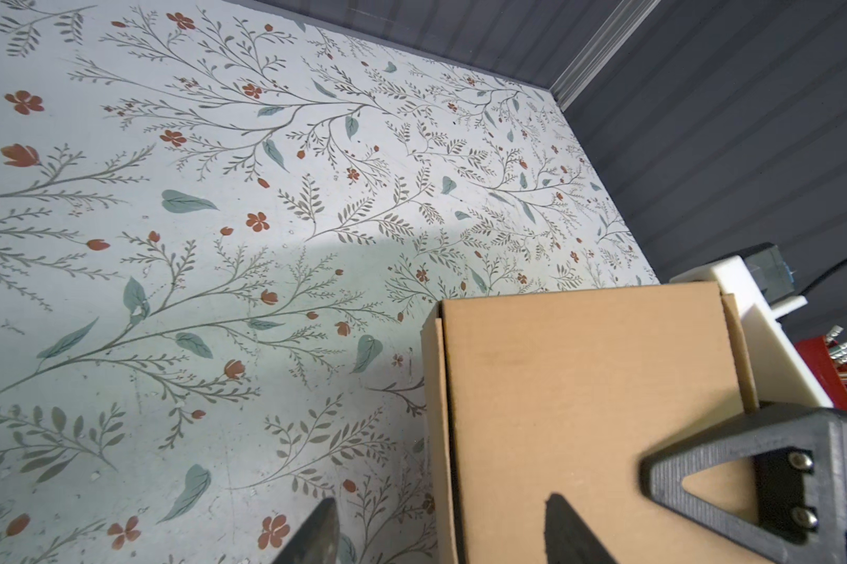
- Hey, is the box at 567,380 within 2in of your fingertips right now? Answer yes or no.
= No
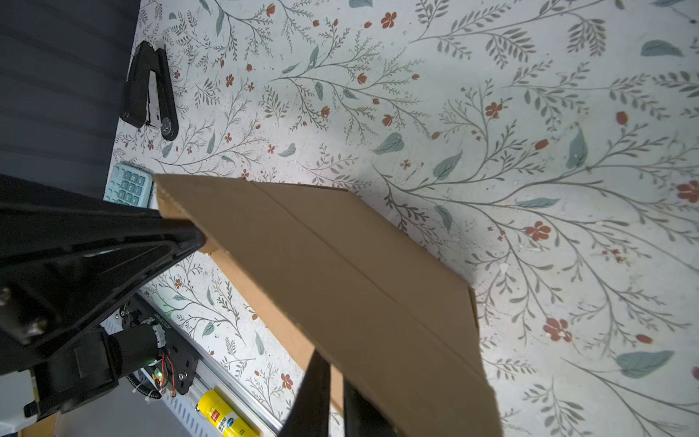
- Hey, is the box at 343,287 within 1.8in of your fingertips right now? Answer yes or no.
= Yes
